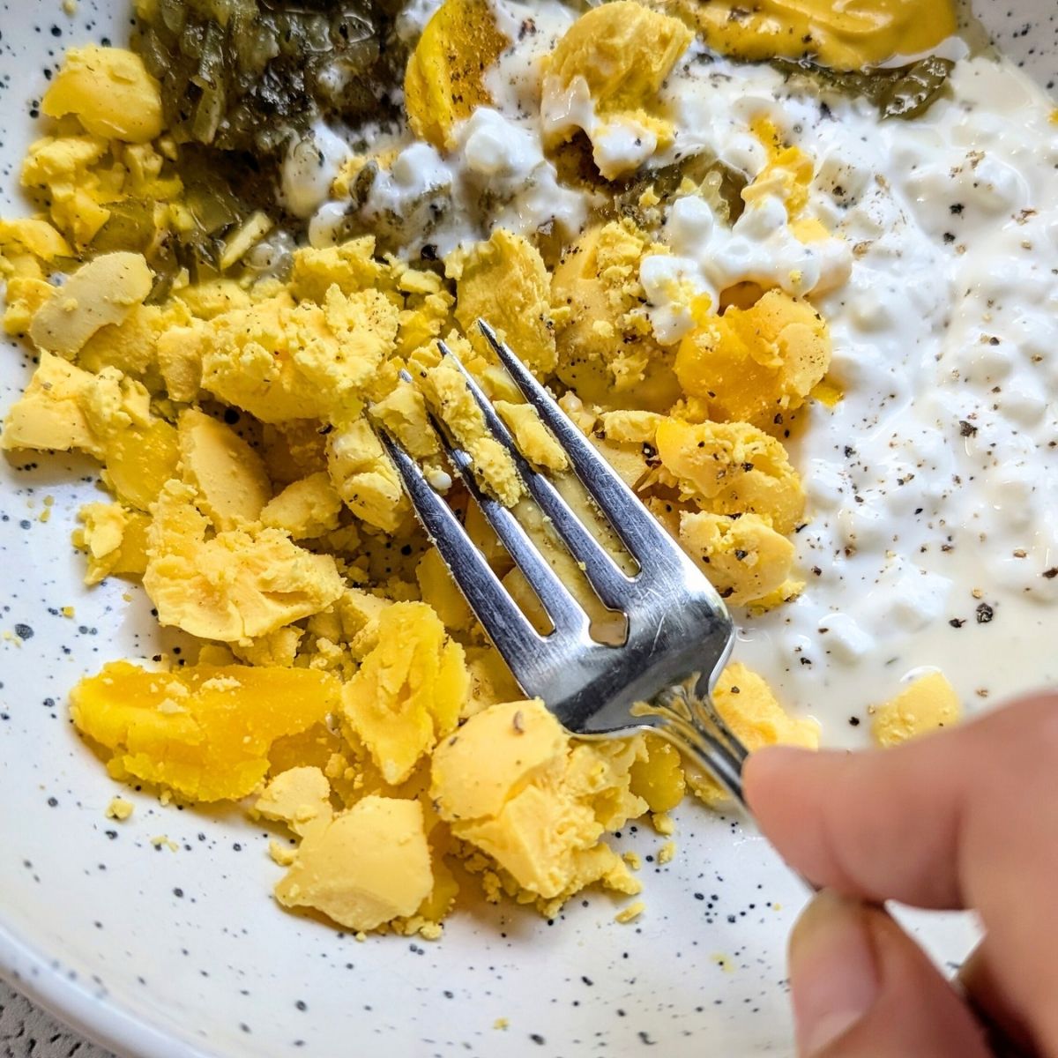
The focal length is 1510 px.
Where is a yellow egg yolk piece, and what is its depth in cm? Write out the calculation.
Location: (199, 723)
Edge pixels: (78, 729), (337, 705)
Span in the image = √((337 - 78)² + (729 - 705)²) = 260 px
True span ≈ 3.5 cm
Depth = focal length × true span / span in the image = 1510 × 3.5 / 260 = 20.3 cm
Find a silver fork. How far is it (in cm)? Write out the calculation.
Location: (646, 596)
Edge pixels: (439, 346), (744, 803)
Span in the image = √((744 - 439)² + (803 - 346)²) = 549 px
True span ≈ 7.7 cm
Depth = focal length × true span / span in the image = 1510 × 7.7 / 549 = 21.2 cm
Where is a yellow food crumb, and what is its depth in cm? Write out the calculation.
Location: (916, 711)
Edge pixels: (871, 734), (954, 691)
Span in the image = √((954 - 871)² + (734 - 691)²) = 93 px
True span ≈ 1.4 cm
Depth = focal length × true span / span in the image = 1510 × 1.4 / 93 = 22.7 cm
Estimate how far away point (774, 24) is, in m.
0.259
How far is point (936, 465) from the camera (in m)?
0.237
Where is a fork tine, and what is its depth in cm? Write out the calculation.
Location: (555, 507)
Edge pixels: (439, 342), (623, 608)
Span in the image = √((623 - 439)² + (608 - 342)²) = 323 px
True span ≈ 4.7 cm
Depth = focal length × true span / span in the image = 1510 × 4.7 / 323 = 22.0 cm
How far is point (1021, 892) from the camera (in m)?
0.147
